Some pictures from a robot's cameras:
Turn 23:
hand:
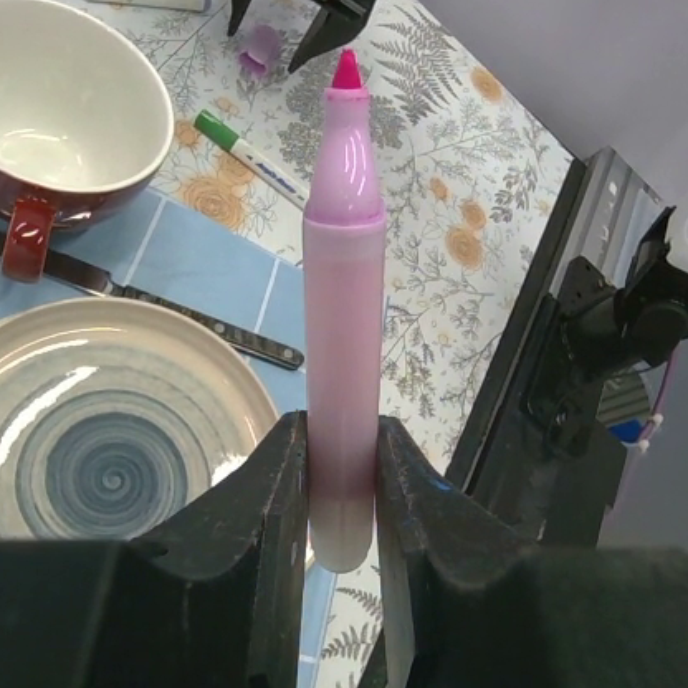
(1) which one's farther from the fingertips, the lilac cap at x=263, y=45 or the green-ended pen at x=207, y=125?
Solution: lilac cap
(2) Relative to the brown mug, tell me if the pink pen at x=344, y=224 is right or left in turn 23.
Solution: right
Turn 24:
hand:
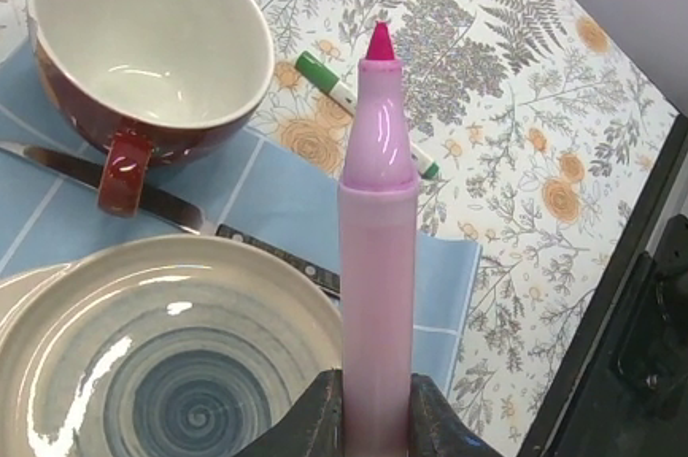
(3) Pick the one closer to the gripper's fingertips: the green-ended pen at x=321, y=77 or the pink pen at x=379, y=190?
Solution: pink pen
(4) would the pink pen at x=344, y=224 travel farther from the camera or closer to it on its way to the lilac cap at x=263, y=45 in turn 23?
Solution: farther
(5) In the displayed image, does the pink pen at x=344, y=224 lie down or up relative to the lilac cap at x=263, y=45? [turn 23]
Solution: down
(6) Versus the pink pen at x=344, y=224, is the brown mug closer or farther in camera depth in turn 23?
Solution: farther
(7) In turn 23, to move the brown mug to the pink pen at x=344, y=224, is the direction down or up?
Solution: down
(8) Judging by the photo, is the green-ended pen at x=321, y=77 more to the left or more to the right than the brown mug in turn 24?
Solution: right
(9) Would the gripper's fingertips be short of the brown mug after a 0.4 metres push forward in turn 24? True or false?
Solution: false
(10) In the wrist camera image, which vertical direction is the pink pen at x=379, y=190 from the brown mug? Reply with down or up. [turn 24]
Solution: down
